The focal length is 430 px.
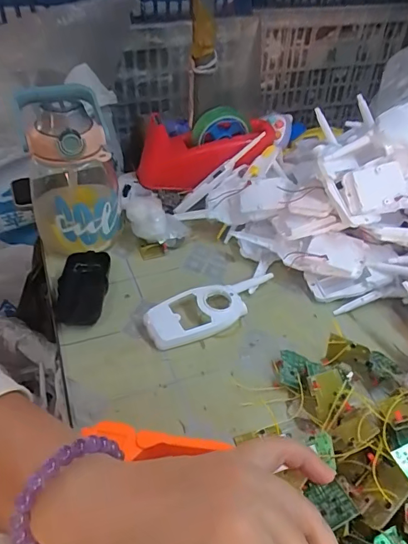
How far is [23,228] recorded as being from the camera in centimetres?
73.3

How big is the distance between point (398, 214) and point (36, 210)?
0.463 m

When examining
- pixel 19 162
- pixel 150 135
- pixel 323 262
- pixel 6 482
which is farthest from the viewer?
pixel 19 162

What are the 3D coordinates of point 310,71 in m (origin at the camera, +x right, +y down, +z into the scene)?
(0.318, -0.599, 1.273)

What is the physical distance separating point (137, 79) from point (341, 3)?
0.632 m

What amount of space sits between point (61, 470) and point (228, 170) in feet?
1.569

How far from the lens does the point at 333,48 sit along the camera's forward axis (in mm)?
1250

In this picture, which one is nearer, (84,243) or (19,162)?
(84,243)

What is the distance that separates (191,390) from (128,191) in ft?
1.157

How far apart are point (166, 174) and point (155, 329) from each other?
284 mm

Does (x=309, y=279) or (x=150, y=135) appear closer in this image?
(x=309, y=279)

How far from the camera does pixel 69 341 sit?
1.477 feet

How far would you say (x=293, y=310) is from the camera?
488 millimetres

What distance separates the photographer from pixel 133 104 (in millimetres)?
1025

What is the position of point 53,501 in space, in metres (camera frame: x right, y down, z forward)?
(-0.067, 0.102, 0.189)

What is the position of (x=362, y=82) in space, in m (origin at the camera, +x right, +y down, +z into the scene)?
(0.512, -0.615, 1.380)

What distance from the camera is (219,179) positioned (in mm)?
599

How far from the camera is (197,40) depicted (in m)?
0.579

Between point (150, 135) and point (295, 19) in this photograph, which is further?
point (295, 19)

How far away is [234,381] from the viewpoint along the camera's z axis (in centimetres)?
41.6

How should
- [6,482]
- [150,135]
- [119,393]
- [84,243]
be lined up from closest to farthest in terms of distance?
[6,482] → [119,393] → [84,243] → [150,135]

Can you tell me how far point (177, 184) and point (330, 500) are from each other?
48.1cm

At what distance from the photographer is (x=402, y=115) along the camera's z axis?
0.496 meters
